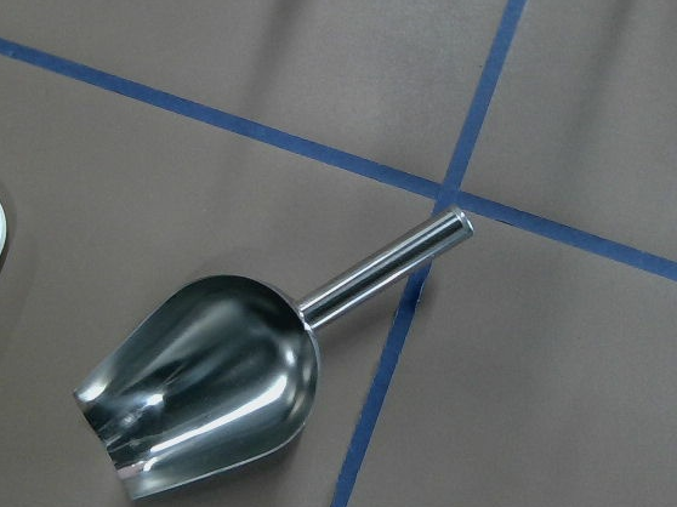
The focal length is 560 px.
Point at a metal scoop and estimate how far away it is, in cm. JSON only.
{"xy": [206, 389], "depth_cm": 31.4}
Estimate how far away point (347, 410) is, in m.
0.325
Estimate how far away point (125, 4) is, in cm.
35.5
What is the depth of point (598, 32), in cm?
33.1
